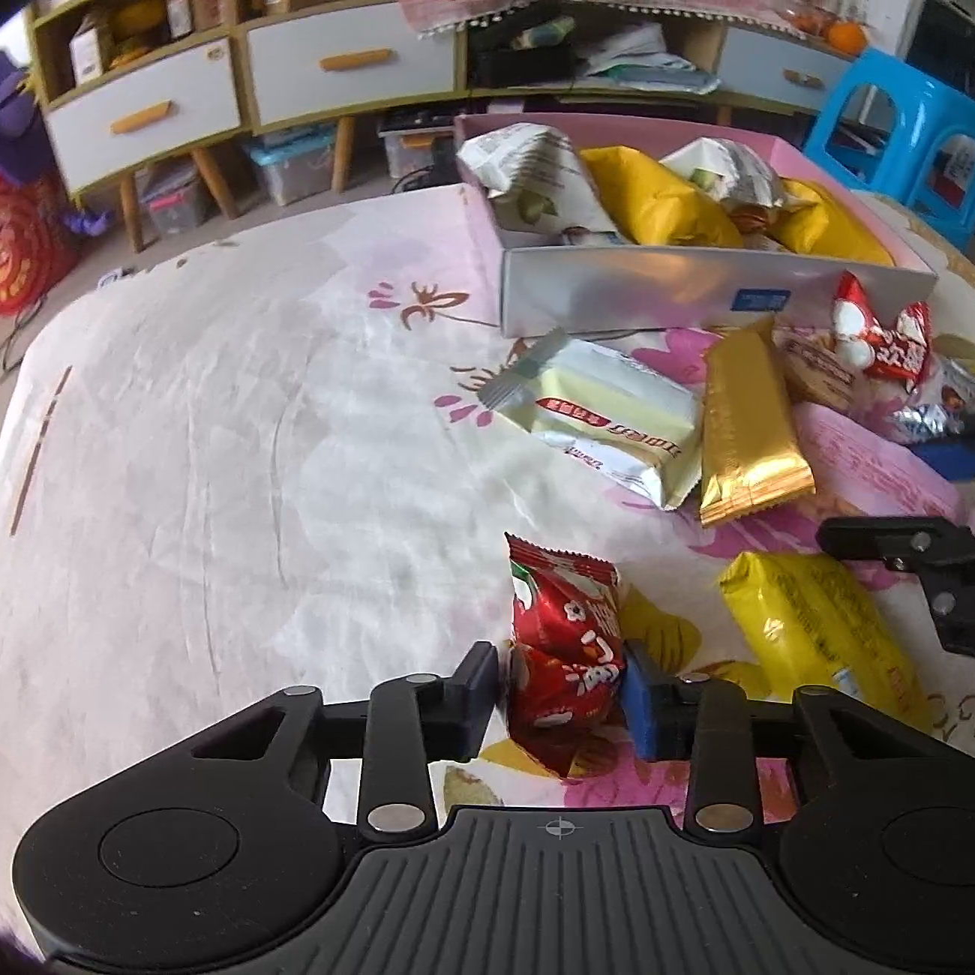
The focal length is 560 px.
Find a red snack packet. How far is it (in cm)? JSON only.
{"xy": [568, 658], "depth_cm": 13.3}
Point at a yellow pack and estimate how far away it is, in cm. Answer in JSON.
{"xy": [810, 624], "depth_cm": 15.0}
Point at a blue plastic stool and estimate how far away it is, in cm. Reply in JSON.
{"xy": [898, 167], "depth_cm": 79.3}
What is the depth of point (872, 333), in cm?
23.4
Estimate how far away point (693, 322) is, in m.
0.251
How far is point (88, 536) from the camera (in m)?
0.170
